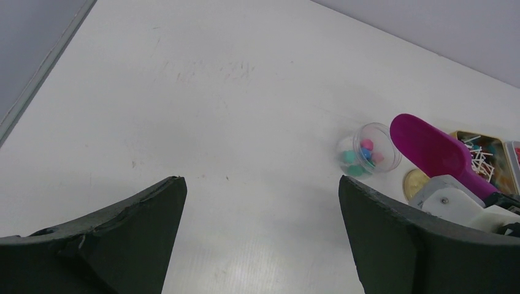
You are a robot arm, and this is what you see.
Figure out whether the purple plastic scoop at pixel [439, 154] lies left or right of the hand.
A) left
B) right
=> B
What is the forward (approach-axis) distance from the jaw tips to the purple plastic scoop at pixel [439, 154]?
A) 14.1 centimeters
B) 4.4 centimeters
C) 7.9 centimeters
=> A
